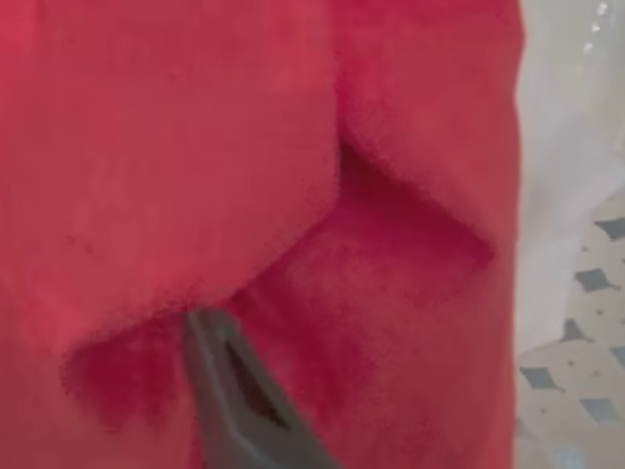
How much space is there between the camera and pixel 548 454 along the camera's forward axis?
0.169 meters

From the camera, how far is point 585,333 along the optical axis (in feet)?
0.580

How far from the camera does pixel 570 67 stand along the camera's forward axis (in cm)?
19.0

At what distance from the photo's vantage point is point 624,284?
6.87 inches

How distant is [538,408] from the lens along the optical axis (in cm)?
17.7

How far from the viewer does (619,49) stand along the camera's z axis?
0.619 ft

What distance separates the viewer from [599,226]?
7.21 inches
